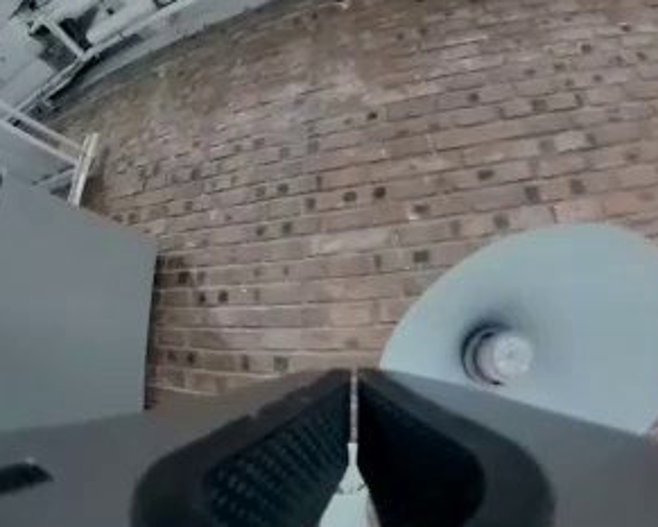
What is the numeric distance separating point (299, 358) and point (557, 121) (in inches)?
34.77

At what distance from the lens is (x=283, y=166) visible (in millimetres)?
971

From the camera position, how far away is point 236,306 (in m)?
0.94

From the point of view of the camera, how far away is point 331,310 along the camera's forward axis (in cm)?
83.9

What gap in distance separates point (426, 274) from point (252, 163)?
621 millimetres

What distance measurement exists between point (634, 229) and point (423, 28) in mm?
846

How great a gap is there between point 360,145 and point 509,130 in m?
0.40

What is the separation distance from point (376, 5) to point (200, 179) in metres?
0.88

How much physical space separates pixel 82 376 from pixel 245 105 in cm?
94.4

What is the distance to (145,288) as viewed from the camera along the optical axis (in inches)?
37.44

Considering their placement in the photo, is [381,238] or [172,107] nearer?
[381,238]

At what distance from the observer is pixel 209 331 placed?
0.95 metres

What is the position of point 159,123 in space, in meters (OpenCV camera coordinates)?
(-0.705, -0.546, 1.244)

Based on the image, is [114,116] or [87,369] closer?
[87,369]

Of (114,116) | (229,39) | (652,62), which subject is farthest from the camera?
(114,116)

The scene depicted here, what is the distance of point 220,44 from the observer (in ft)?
4.02

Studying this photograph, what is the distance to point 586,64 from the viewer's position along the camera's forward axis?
685 millimetres

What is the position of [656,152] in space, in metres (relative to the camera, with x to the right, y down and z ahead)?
(0.803, -0.233, 0.592)

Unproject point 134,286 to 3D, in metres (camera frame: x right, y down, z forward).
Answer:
(-0.545, 0.078, 0.914)

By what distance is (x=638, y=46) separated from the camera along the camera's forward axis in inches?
24.63

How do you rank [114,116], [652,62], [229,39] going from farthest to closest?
[114,116], [229,39], [652,62]

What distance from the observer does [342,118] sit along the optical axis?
0.93m

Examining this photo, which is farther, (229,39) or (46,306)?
(229,39)
